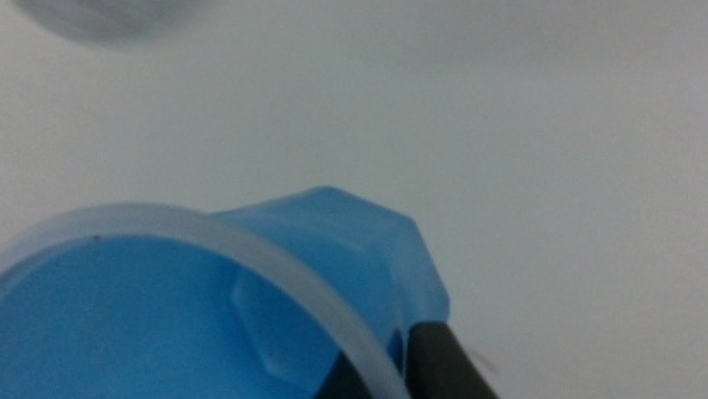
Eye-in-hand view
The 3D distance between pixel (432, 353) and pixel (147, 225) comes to 181 mm.
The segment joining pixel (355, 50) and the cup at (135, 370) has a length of 136 mm.
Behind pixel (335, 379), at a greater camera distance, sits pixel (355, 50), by 157 mm.
